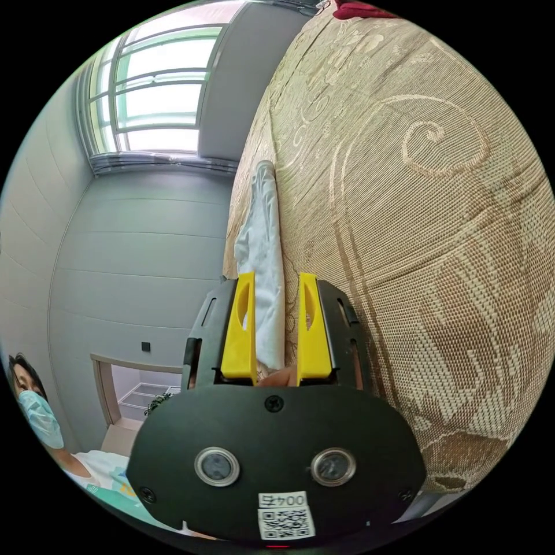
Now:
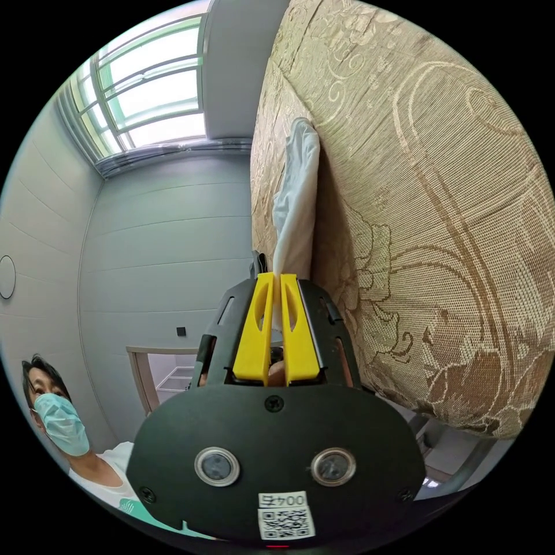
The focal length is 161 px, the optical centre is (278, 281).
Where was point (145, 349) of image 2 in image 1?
[110, 359]
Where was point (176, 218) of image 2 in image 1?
[154, 231]
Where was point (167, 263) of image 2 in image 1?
[139, 275]
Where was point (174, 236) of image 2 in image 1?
[150, 248]
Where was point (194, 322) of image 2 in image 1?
[159, 339]
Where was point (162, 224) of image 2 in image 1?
[140, 234]
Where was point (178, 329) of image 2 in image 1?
[143, 344]
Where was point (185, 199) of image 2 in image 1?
[166, 213]
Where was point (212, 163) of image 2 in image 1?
[197, 181]
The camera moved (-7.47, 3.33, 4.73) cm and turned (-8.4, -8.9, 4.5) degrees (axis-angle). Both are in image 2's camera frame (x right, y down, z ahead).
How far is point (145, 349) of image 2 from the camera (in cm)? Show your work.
Match in image 1: (110, 359)
Lens distortion: too large to triangulate
Depth by eye: about 192.7 cm
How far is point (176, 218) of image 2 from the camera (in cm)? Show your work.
Match in image 1: (154, 231)
Lens distortion: too large to triangulate
Depth by eye: about 219.0 cm
